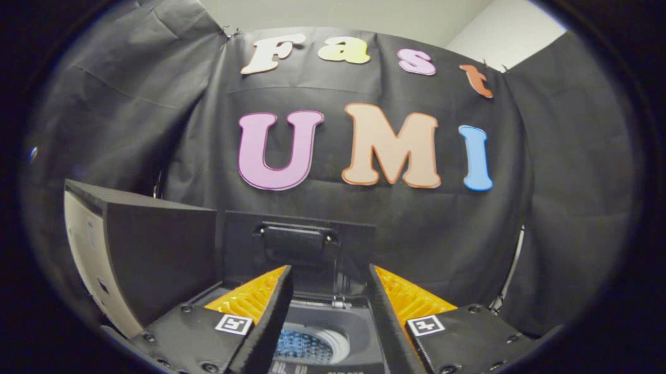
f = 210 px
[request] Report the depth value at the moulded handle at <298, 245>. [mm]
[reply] Looks like 400 mm.
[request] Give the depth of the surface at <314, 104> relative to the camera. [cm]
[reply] Depth: 64 cm.
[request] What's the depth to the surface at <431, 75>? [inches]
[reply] I'd say 27 in.
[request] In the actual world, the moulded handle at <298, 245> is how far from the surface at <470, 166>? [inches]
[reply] I get 25 in.
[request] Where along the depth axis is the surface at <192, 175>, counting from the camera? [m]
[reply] 0.65 m or so.
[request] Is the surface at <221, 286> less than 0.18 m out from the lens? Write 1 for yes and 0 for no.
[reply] 0
